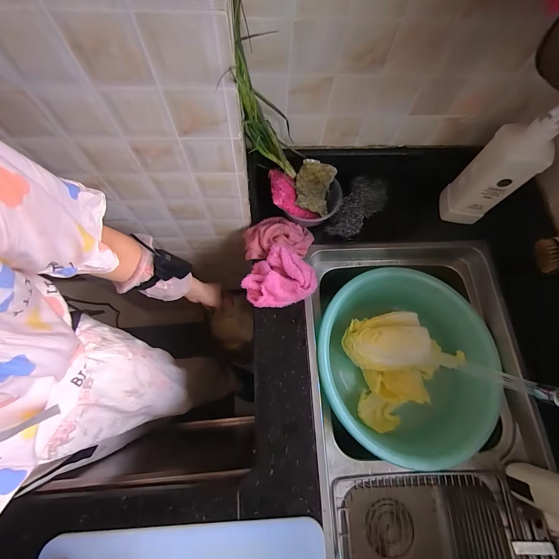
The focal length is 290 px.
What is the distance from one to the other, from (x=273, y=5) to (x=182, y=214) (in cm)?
36.5

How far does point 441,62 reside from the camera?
43.7 centimetres

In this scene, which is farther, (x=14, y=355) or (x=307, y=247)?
(x=307, y=247)

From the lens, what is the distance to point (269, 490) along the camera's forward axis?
0.486m

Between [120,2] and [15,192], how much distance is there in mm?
194

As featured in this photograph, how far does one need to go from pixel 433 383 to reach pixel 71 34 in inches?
32.92

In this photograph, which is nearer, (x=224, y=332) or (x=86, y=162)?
(x=86, y=162)

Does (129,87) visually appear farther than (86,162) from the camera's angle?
No

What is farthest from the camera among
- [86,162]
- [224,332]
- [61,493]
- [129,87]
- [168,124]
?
[224,332]

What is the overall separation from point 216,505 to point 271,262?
436 mm

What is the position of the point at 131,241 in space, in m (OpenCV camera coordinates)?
(-0.244, -0.062, 0.471)

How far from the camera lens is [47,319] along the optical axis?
0.350 m

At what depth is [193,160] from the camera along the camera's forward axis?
1.471 feet

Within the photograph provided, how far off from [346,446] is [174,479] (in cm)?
32.2

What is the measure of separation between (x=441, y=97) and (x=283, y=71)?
0.913ft

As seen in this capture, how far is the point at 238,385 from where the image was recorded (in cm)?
122.8

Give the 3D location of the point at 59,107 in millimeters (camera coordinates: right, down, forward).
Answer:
(-267, -208, 348)

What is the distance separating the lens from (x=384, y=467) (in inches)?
21.11

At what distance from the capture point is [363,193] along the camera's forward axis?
62.1 cm

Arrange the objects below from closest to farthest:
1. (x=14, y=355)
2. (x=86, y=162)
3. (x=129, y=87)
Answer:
(x=14, y=355) < (x=129, y=87) < (x=86, y=162)

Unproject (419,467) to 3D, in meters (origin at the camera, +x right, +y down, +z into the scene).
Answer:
(0.245, 0.331, 0.504)

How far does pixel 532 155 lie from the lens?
467 millimetres

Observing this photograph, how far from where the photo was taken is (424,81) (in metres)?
0.468
